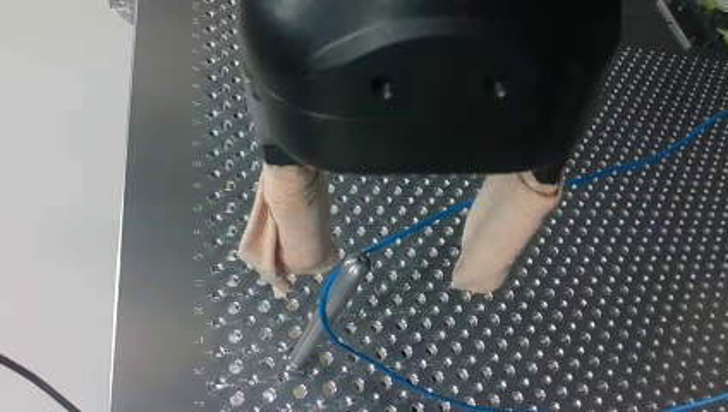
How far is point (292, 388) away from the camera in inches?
13.49

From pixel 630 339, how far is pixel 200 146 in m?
0.392

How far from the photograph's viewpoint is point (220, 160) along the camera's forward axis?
16.26 inches

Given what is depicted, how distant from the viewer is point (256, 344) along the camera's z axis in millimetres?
350

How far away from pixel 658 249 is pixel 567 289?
0.129 meters

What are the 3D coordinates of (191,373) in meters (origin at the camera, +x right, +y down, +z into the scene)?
(-0.112, 0.095, 0.330)

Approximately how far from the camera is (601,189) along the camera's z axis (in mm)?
529

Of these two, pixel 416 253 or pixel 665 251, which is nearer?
pixel 416 253

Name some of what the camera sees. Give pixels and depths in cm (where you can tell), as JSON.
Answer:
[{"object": "thin blue cable", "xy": [423, 224]}, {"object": "metal post", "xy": [332, 304], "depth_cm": 25.1}]

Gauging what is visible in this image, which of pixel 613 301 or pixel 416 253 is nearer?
pixel 416 253

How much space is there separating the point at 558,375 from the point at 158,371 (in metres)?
0.291

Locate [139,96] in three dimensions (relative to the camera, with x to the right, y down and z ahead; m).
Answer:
(-0.185, -0.101, 0.421)

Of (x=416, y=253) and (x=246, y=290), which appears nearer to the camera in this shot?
(x=246, y=290)

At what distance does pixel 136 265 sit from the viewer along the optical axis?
35.4 centimetres

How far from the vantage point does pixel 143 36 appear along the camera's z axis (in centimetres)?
45.2

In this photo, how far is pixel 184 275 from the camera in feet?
1.180

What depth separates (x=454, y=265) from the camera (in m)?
0.430

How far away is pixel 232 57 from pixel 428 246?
0.243m
